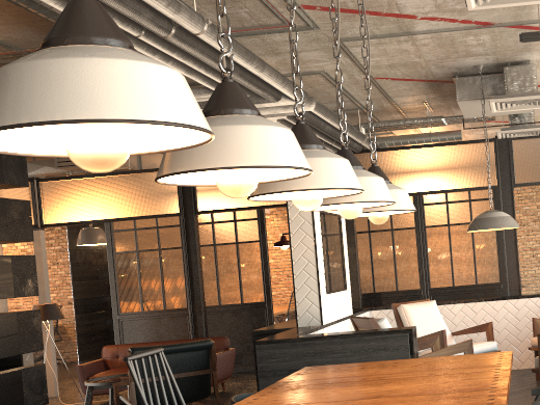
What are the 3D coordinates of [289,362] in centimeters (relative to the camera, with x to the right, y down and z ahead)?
(15, 119, 651)

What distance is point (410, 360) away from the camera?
4.55 m

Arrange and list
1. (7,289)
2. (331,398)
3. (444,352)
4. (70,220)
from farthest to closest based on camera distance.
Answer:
(70,220) > (444,352) > (7,289) > (331,398)

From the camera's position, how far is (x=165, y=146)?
5.43ft

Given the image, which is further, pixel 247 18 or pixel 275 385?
pixel 247 18

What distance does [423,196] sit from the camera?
11494mm

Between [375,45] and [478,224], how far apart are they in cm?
189

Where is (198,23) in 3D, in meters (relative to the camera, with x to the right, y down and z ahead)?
(-0.36, -0.98, 5.11)

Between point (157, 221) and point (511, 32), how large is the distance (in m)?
6.80

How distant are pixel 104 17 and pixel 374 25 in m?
5.30

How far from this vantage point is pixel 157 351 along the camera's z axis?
4.03 meters

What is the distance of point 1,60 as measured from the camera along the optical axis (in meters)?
7.38

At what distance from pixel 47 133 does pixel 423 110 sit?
8.97m

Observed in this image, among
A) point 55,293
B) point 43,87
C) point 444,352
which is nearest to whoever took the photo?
point 43,87

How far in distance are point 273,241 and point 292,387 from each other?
1192cm

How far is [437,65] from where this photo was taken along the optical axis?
797 cm

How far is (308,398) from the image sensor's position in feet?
11.8

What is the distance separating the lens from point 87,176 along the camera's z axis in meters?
11.7

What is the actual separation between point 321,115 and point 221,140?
6.09m

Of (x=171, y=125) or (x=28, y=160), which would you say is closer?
(x=171, y=125)

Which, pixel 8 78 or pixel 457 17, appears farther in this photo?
pixel 457 17

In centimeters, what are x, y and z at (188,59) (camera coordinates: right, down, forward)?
(-49, -91, 595)

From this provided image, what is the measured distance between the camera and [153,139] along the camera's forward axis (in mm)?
1660
